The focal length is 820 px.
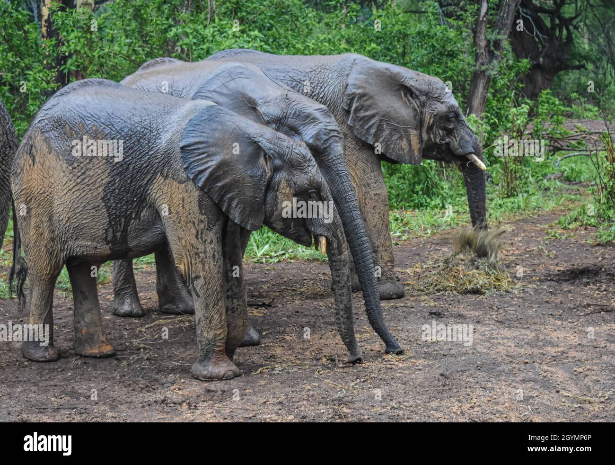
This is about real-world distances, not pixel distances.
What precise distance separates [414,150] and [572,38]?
1757 centimetres

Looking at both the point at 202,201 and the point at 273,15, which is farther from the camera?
the point at 273,15

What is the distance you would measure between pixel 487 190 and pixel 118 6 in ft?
22.1

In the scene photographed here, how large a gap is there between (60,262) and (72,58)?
6188mm

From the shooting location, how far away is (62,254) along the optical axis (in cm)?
607

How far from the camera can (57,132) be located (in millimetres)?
5922

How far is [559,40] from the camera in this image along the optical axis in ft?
78.8

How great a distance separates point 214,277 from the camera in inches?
227

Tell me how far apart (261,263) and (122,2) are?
4.74m

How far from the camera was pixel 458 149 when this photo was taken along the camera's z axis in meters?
9.05

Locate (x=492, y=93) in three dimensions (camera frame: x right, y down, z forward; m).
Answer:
(3.57, -2.67, 15.80)

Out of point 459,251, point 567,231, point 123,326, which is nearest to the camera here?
point 123,326

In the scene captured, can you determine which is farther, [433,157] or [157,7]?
[157,7]

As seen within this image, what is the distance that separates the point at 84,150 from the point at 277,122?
1.45 m

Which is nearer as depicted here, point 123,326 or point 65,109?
point 65,109

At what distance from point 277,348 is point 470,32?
10.7 metres

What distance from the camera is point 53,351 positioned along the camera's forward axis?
647 cm

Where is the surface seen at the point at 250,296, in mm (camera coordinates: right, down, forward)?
(-607, 683, 8797)

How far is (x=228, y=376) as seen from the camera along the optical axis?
5.95 metres

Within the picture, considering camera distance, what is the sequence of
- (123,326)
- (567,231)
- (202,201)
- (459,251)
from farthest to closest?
(567,231) → (459,251) → (123,326) → (202,201)

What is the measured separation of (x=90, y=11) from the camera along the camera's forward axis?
1231cm

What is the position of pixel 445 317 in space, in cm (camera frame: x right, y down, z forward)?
(131, 81, 777)

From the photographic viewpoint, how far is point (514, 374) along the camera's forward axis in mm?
6074
